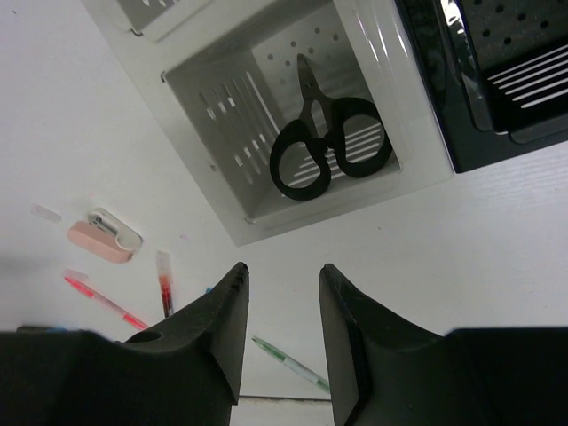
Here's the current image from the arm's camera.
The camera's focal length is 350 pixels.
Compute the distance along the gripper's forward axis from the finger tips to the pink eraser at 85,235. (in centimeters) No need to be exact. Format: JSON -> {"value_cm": 14}
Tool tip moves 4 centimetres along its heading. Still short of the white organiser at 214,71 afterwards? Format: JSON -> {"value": true}
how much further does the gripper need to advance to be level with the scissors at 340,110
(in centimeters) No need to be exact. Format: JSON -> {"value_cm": 7}
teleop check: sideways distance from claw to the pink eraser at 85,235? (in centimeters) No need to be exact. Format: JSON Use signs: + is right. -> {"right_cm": -20}
